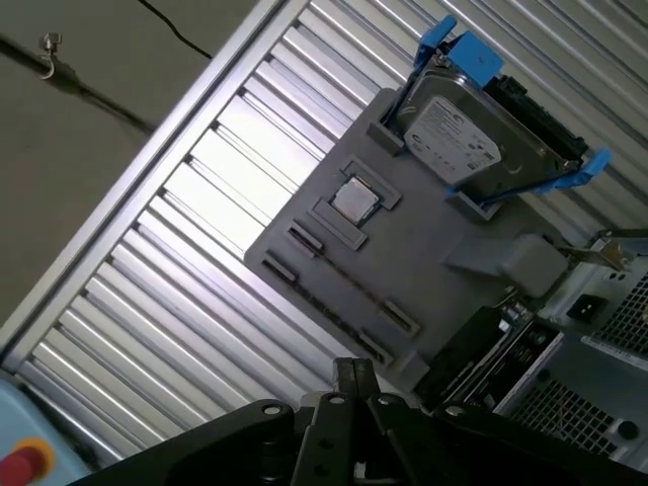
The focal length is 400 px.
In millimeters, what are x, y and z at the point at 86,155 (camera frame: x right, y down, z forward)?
(-687, -266, 1143)

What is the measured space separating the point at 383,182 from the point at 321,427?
0.28 meters

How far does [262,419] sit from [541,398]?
0.870ft

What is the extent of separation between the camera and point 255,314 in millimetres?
371

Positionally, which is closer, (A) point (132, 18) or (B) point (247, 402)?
(B) point (247, 402)

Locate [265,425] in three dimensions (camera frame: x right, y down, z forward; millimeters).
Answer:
(-15, 45, 101)

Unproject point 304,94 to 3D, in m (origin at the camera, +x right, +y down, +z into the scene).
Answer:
(-0.019, -0.140, 0.364)

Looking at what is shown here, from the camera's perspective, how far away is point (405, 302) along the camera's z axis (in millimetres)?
363

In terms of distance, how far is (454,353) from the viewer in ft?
1.03

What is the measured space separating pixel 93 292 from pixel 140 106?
0.94 m

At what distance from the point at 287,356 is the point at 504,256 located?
0.22 m

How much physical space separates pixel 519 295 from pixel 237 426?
0.891ft

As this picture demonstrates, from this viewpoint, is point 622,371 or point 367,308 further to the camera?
point 367,308

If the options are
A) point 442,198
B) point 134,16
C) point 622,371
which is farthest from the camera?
point 134,16

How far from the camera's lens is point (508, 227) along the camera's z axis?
0.36 m

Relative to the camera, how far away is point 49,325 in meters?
0.37

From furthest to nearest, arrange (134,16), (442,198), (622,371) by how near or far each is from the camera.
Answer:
(134,16) > (442,198) > (622,371)

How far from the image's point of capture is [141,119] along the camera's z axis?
3.732ft

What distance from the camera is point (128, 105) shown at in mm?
1136

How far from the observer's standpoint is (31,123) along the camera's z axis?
3.718 ft

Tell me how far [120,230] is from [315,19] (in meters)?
0.26

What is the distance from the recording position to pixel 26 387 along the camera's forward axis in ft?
1.22

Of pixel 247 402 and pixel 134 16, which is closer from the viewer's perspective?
pixel 247 402
